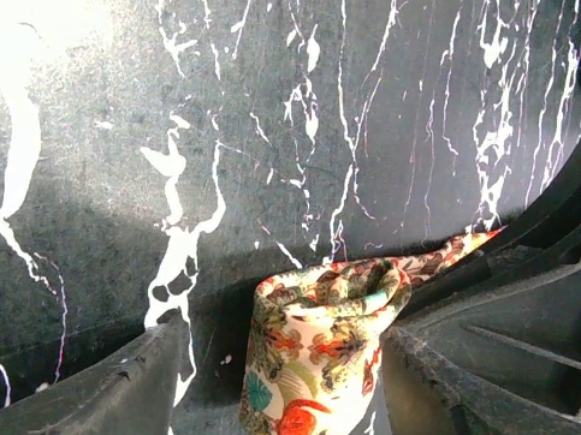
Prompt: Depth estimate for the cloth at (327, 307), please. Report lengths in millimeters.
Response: About 161 mm

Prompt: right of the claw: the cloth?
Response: Yes

